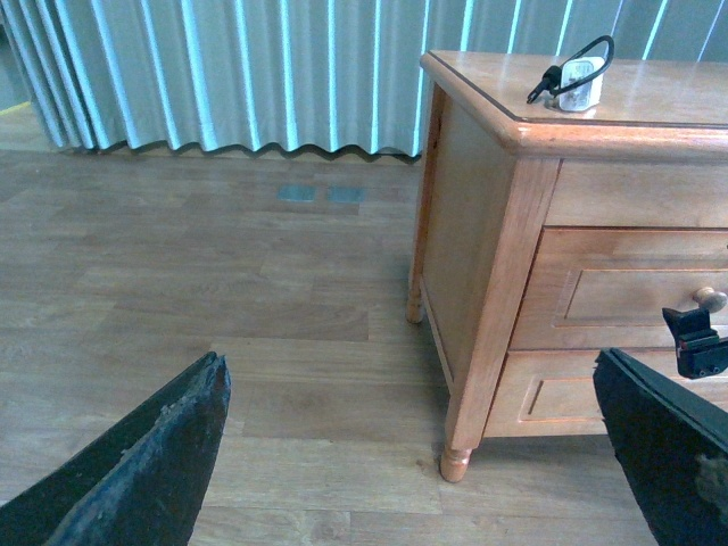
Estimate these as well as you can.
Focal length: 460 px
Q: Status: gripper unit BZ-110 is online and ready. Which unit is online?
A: Unit BZ-110.
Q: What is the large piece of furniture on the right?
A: It is a wooden cabinet with drawers.
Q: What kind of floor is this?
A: Greyish wood planks.
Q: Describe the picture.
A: A wooden cabinet with drawers stands on a grey plank floor, with a small white object and a black cable on top, a pale blue curtain behind, and dark gripper fingers in the foreground.
Q: what sideways move puts the gripper in line with the charger at x=579, y=83?
A: right by 15.8cm
